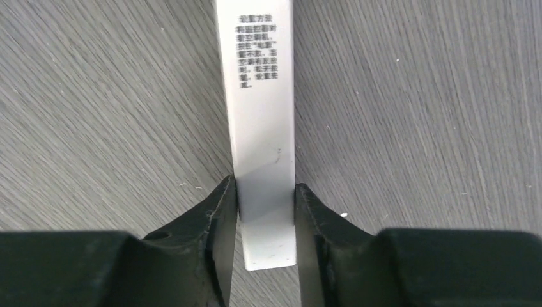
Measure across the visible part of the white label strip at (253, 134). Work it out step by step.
Actual size ~ 2.8 cm
Edge pixels: (230, 135), (293, 133)
Size in pixels = sqrt((293 - 230)**2 + (135 - 133)**2) = 63 px
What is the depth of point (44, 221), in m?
0.15
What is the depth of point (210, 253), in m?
0.08
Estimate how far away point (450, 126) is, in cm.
16.2
